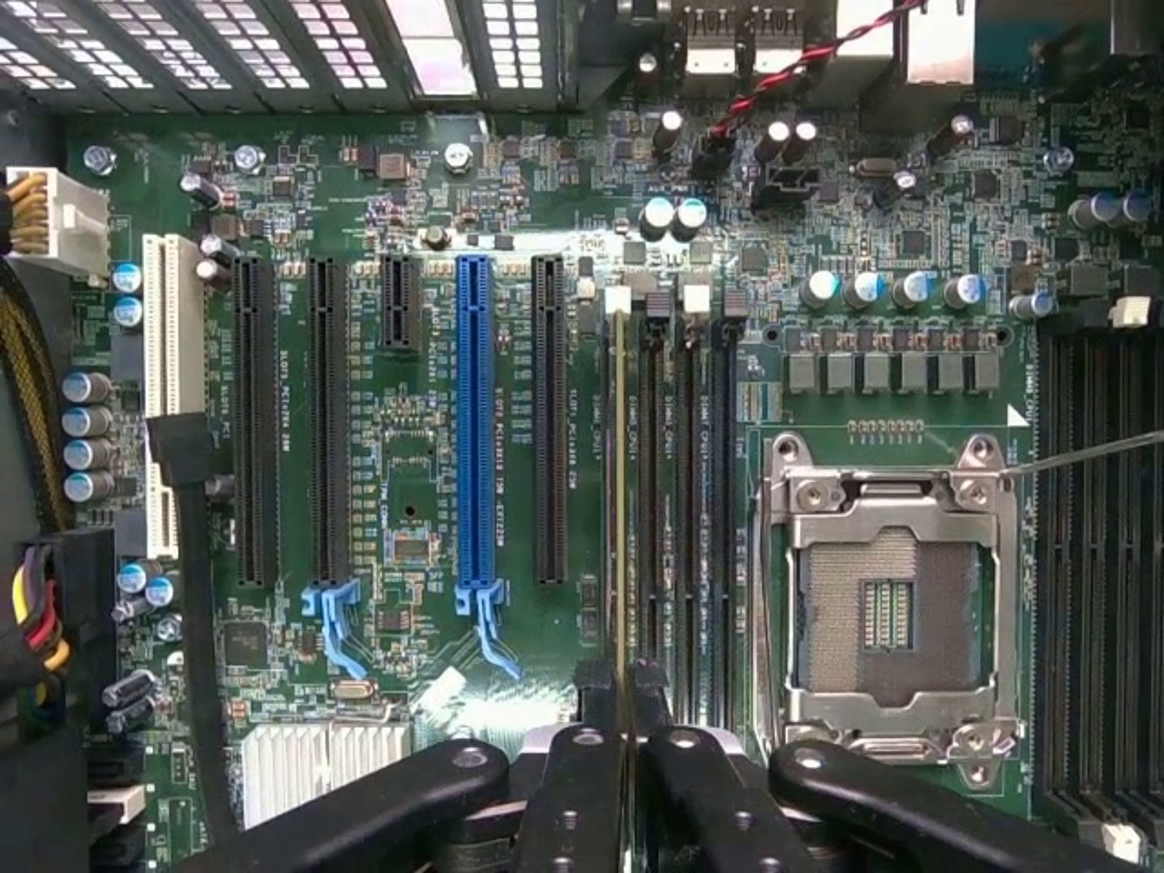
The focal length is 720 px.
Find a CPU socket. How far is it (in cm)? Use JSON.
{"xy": [899, 555], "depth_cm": 20.2}
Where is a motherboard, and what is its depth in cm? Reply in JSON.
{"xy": [559, 399], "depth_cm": 20.1}
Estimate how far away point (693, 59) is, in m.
0.187
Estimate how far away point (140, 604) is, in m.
0.195
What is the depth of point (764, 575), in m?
0.202
